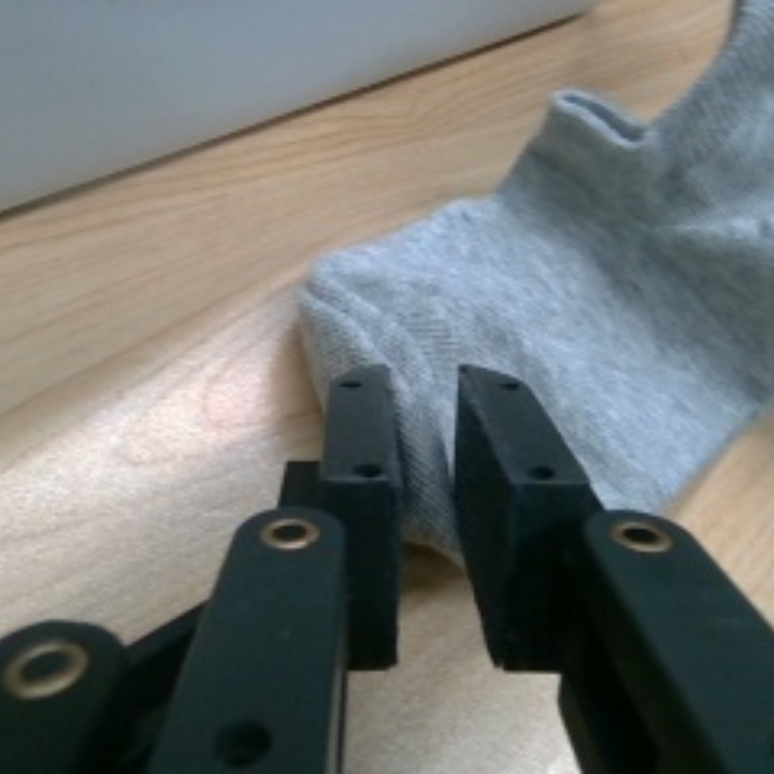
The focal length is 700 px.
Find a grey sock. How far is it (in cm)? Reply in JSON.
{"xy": [675, 307], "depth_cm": 14.3}
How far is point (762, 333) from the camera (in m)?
0.14
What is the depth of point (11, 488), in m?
0.10
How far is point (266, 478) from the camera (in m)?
0.12
